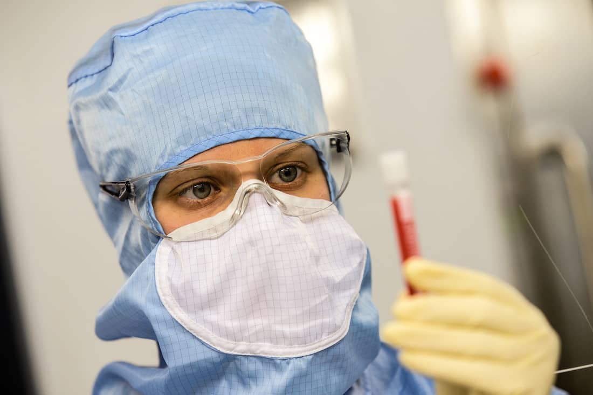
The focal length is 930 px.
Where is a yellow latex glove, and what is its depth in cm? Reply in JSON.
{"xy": [473, 332], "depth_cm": 50.9}
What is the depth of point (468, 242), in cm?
92.9
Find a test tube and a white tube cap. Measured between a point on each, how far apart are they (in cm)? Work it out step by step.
Test tube: pixel (401, 204), depth ≈ 49.5 cm
White tube cap: pixel (394, 168), depth ≈ 49.1 cm
Difference in the image plane ≈ 1.9 cm
Depth difference = 49.5 - 49.1 = 0.4 cm
Total distance = √(difference in the image plane² + depth difference²) = √(1.9² + 0.4²) = 1.9 cm
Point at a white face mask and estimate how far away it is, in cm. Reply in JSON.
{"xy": [266, 281], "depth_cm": 64.9}
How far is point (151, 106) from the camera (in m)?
0.698
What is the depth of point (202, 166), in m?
0.681
